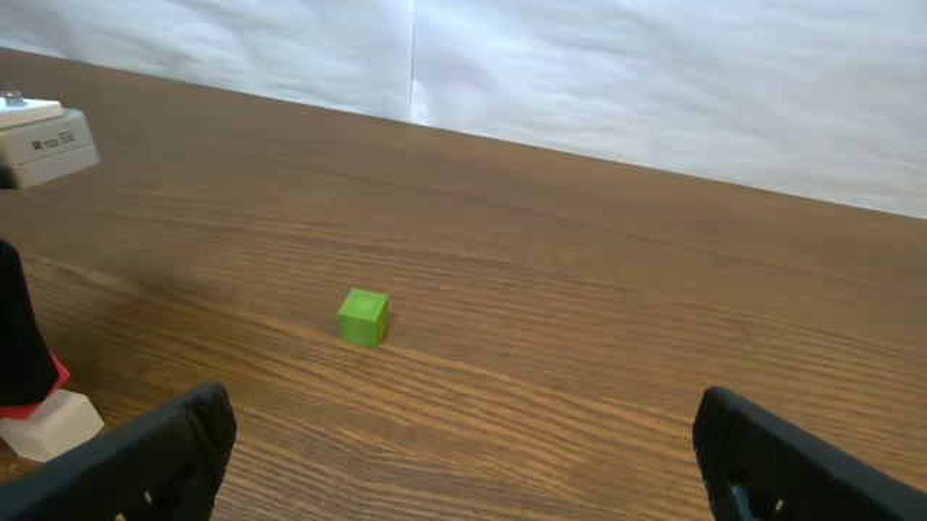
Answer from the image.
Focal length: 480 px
The along-axis distance from the fingertips to the green cube at column 365, row 308 works out to 7.6 inches.
The along-axis distance from the fingertips to the white cube at column 63, row 424 works out to 3.6 inches.
Taken left-right from the claw, the white cube at column 63, row 424 is located 7.8 inches to the left.
In the photo, the green cube at column 365, row 308 is found to the left of the gripper.
